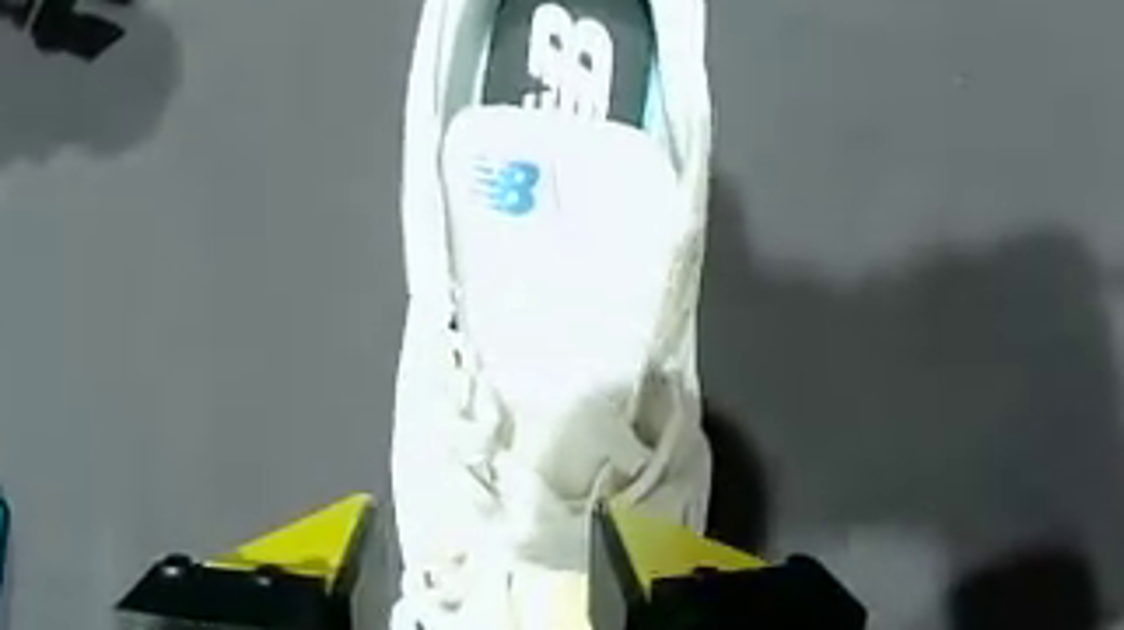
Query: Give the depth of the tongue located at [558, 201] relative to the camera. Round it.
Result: 19 centimeters
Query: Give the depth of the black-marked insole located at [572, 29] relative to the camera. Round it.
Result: 24 centimeters
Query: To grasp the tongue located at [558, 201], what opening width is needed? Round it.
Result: 5 centimeters
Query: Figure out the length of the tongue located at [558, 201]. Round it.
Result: 10 centimeters
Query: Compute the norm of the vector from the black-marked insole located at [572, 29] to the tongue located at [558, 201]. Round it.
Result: 8 centimeters
